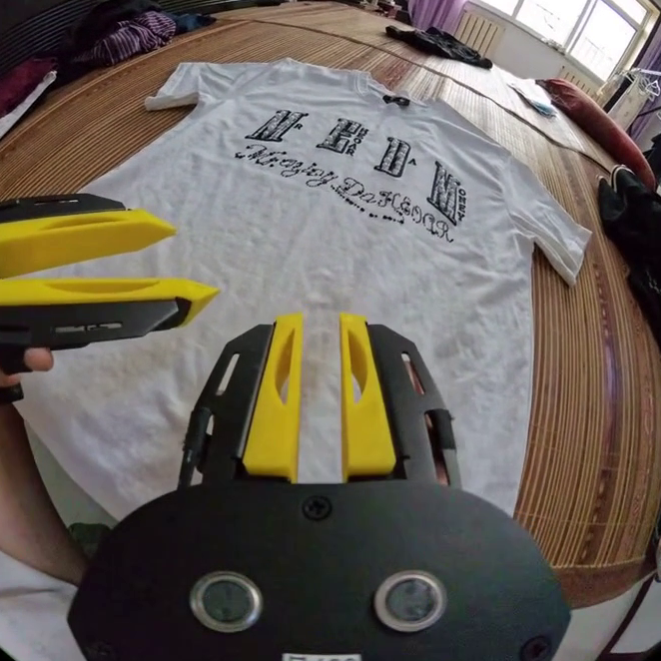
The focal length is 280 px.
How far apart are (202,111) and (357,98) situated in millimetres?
392

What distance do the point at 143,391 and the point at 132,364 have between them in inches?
1.37

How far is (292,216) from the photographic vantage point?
38.8cm

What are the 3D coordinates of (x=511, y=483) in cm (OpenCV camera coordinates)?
(24.1, 21.6, 31.0)

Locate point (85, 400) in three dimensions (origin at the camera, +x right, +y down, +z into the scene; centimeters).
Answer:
(-28.0, 9.4, 24.9)

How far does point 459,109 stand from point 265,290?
0.878m

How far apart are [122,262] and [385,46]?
4.556 feet

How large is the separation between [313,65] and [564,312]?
914 millimetres

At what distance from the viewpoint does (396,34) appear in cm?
94.1

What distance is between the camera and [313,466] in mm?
284

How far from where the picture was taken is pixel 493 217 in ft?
1.589

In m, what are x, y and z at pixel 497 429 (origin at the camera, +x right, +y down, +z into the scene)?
(0.224, 0.141, 0.335)

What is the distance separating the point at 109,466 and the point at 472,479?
422 mm

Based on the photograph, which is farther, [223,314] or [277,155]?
[277,155]

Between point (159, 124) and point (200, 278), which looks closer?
point (200, 278)

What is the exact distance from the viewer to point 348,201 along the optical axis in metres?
0.423

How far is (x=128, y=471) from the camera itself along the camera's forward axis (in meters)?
0.240

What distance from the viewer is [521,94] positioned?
98.9cm

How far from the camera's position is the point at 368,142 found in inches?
19.29

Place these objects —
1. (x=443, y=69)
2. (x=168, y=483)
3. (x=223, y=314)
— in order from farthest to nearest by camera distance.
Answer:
1. (x=443, y=69)
2. (x=223, y=314)
3. (x=168, y=483)

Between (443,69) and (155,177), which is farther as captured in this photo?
(443,69)

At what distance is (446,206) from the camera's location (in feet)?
1.555

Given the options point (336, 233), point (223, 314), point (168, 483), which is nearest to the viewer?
point (168, 483)
